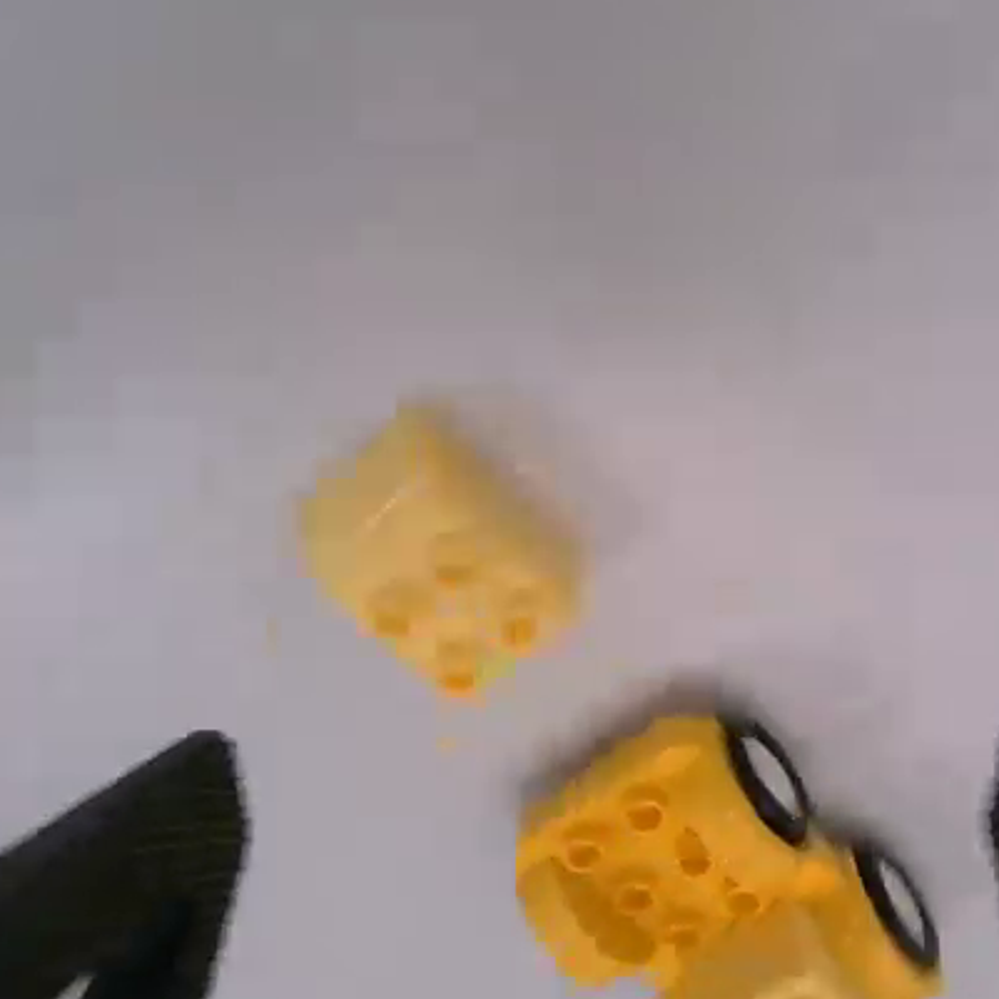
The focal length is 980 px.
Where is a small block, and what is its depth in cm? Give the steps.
Pixel: (444, 556)
Opposite edges: (342, 458), (530, 651)
Span in pixels = sqrt((530 - 342)^2 + (651 - 458)^2) = 269 px
Actual span ≈ 4.9 cm
Depth = focal length * actual span / span in pixels = 980 * 4.9 / 269 = 17.9 cm
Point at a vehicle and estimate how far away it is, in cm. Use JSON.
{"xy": [658, 853], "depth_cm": 18.9}
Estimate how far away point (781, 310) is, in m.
0.167
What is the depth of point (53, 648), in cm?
20.0
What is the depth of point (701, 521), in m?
0.184
